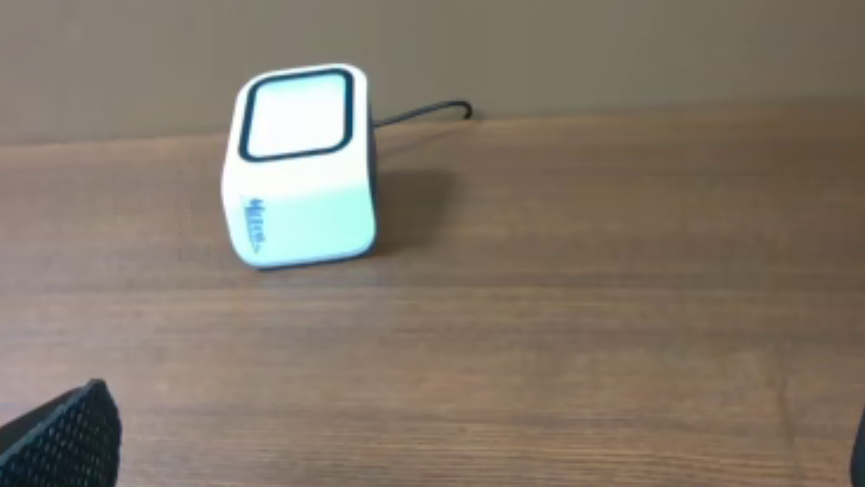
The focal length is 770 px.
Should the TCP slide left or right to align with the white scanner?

left

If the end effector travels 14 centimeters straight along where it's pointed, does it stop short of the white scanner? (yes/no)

yes

